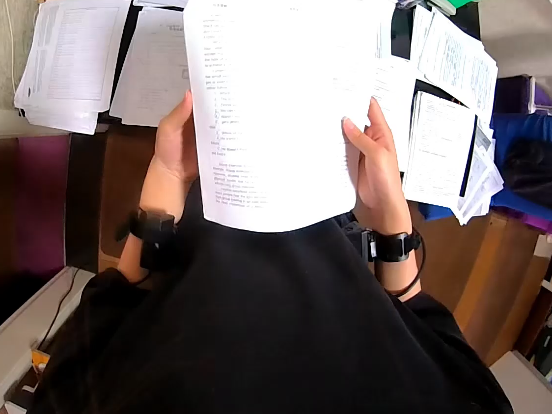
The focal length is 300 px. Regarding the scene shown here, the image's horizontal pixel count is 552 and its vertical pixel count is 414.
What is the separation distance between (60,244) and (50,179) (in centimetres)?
38.0

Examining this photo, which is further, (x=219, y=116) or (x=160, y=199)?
(x=160, y=199)

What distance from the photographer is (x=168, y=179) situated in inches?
13.43

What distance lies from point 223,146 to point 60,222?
5.083 feet

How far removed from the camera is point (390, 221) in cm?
34.9

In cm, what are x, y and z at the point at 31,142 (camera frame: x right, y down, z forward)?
(-134.8, -36.5, 124.1)

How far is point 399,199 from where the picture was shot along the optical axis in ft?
1.115

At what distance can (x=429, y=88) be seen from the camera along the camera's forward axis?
28.20 inches

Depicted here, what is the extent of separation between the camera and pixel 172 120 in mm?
284

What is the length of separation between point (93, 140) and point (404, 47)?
143.1cm

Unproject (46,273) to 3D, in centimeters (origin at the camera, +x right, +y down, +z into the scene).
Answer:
(-132.4, 40.8, 135.7)

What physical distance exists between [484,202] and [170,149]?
1350 millimetres

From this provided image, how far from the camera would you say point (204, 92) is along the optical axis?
0.830ft

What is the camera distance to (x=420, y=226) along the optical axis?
1608 mm

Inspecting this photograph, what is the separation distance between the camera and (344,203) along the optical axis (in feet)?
1.213

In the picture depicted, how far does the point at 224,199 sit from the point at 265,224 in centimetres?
4.9

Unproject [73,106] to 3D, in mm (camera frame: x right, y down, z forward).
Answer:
(-472, -242, 566)

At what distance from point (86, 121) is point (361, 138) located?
2.025 ft

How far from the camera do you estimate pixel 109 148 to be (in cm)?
131.9

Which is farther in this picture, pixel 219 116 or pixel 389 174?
pixel 389 174
